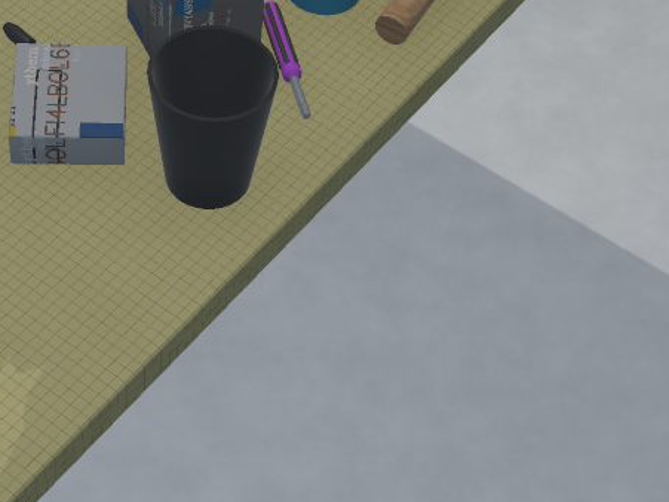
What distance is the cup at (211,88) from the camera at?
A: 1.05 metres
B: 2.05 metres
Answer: A
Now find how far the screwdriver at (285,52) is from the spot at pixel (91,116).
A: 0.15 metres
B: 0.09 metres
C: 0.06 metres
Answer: A
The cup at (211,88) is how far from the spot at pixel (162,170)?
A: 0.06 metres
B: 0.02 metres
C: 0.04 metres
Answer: A
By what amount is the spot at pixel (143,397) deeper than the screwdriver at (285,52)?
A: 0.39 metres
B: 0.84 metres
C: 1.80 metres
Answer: B
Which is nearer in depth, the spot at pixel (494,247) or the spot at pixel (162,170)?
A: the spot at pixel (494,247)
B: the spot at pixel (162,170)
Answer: B
